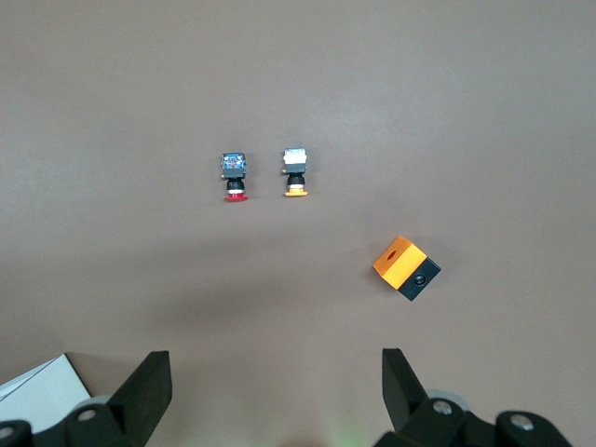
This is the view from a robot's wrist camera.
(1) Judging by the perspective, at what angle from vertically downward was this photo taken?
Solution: 8 degrees
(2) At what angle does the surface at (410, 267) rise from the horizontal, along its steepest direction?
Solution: 1 degree
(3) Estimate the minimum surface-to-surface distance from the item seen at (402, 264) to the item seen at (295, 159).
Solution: 0.163 m
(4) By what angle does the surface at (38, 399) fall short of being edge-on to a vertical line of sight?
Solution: 4 degrees
